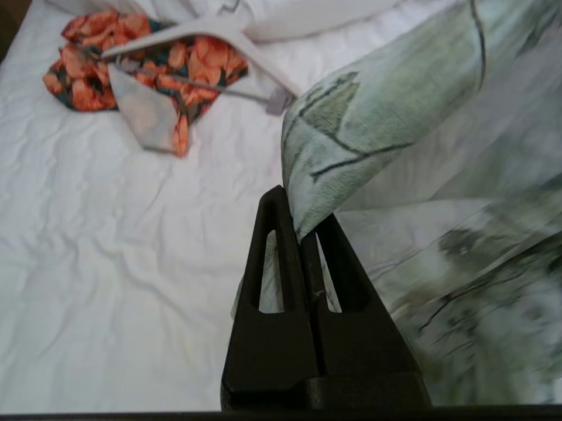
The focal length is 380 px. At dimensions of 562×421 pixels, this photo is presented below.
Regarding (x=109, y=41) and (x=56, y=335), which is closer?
(x=56, y=335)

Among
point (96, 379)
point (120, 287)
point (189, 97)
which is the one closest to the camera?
point (96, 379)

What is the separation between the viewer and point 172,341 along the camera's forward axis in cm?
44.4

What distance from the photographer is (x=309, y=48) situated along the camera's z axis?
77.9 centimetres

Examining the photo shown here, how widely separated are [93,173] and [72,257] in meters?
0.16

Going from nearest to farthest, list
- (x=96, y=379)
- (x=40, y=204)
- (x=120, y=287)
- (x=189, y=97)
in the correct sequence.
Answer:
(x=96, y=379)
(x=120, y=287)
(x=40, y=204)
(x=189, y=97)

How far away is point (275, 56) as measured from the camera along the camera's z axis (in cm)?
76.8

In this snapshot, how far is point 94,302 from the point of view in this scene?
1.575 ft

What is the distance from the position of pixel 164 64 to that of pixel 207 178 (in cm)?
29.7

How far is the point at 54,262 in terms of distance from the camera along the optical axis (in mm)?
521

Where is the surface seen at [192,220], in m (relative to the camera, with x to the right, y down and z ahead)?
(-0.132, 0.015, 0.550)

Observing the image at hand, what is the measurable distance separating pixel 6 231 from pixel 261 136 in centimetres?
43.6

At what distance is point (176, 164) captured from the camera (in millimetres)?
623

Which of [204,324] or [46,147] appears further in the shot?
[46,147]

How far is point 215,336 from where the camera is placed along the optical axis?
17.53 inches

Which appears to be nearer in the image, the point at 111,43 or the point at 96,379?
the point at 96,379

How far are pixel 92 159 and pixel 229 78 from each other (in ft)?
0.99

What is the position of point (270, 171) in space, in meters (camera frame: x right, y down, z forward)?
(-0.019, -0.062, 0.600)

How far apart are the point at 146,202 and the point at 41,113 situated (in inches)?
13.89

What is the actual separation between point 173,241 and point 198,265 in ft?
0.19

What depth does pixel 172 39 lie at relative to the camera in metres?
0.74

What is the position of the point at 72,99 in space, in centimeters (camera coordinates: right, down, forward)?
(-39.9, -21.4, 69.6)

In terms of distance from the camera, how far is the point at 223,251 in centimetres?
51.6
